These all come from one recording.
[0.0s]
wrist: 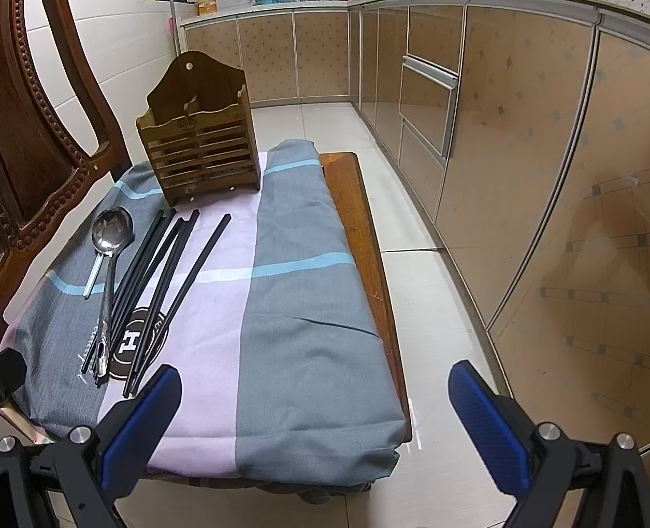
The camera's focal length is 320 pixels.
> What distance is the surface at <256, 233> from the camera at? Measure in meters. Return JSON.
{"value_m": 0.350}
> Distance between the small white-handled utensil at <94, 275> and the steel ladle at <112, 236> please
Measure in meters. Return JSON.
{"value_m": 0.059}
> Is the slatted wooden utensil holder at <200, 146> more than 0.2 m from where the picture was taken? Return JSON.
{"value": true}
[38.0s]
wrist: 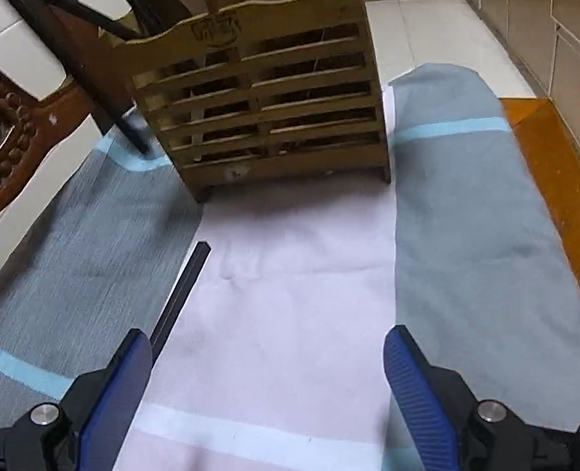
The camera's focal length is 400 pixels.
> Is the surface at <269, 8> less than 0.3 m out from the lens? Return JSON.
{"value": true}
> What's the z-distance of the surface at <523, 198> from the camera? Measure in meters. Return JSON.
{"value_m": 0.192}
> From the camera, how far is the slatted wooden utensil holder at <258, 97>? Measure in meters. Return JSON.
{"value_m": 0.207}
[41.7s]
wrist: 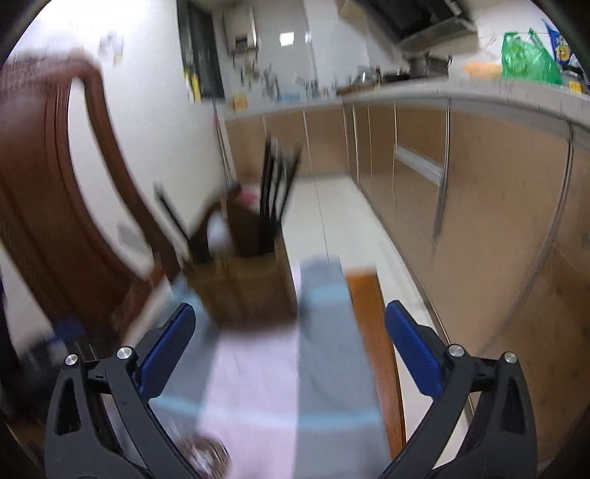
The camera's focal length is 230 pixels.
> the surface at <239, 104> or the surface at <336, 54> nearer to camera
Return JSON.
{"value": "surface at <336, 54>"}
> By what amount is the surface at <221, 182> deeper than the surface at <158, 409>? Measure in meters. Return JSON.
{"value_m": 1.576}
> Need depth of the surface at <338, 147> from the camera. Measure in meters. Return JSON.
{"value_m": 2.021}
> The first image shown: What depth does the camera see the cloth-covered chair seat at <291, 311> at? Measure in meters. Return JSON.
{"value_m": 0.260}
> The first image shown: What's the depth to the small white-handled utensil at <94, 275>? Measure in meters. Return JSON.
{"value_m": 0.323}
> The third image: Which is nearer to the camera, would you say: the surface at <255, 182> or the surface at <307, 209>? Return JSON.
{"value": "surface at <307, 209>"}
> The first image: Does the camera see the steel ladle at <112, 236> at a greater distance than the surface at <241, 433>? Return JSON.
{"value": true}
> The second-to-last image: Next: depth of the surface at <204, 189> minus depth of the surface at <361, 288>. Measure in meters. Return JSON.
{"value_m": 0.081}
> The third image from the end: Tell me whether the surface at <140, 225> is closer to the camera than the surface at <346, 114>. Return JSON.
{"value": true}
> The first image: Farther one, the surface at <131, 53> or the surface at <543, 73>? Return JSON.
{"value": "surface at <131, 53>"}
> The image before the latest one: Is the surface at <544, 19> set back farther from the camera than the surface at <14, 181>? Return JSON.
{"value": true}
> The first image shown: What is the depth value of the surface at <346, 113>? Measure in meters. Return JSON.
{"value_m": 1.952}
